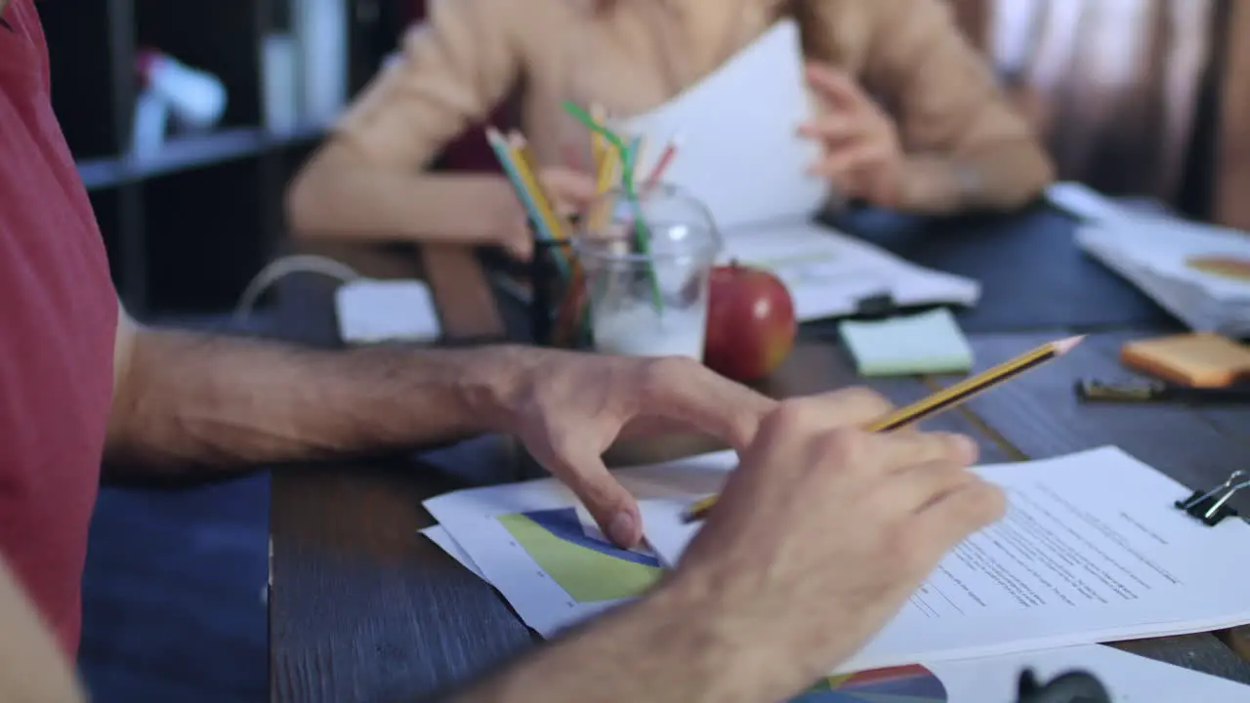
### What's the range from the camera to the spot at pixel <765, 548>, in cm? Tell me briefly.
Maybe 75.3 cm.

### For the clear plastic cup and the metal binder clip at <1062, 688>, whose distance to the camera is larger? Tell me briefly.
It's the clear plastic cup.

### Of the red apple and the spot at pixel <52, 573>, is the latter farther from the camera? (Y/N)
N.

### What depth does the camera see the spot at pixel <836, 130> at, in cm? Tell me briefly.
147.9 cm, roughly.

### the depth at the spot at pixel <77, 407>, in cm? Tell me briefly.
85.6 cm or so.

